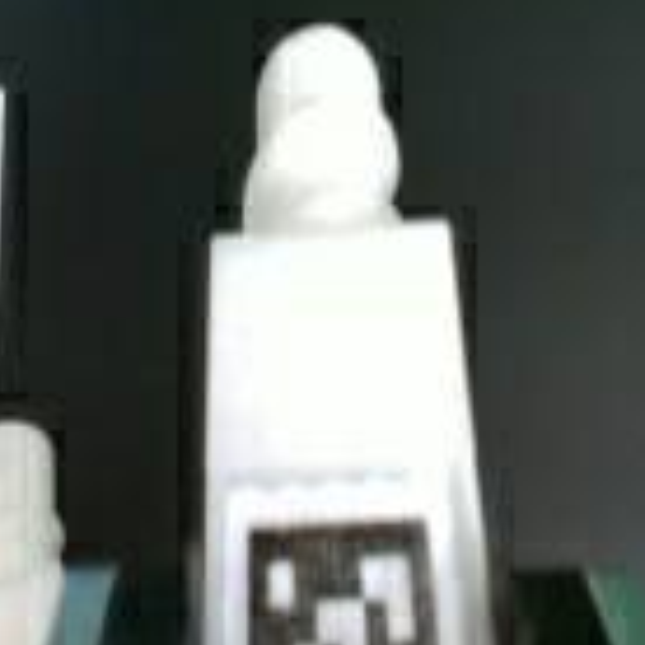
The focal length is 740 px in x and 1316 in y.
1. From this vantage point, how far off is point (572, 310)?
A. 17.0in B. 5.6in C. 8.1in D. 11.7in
C.
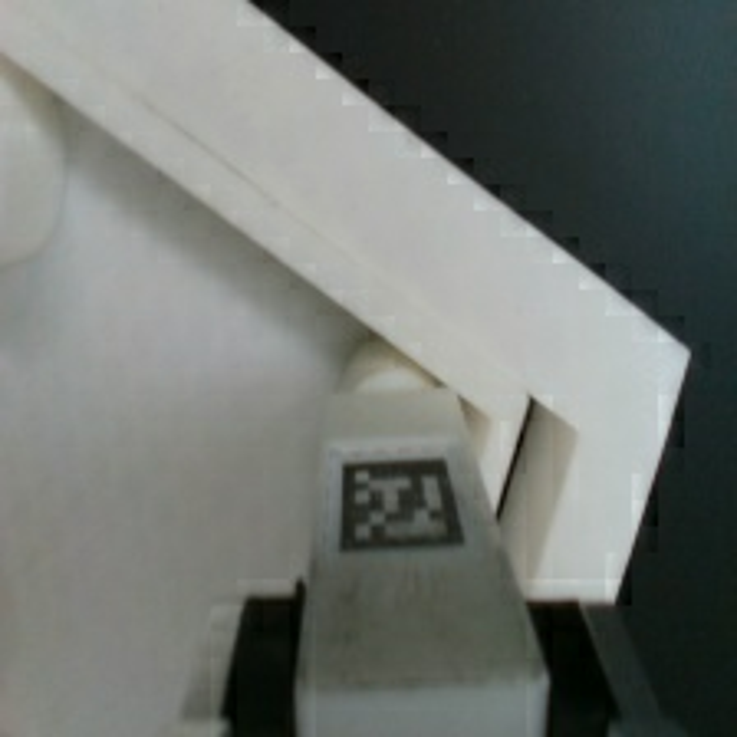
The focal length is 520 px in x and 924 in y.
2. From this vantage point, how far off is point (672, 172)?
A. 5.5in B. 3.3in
A.
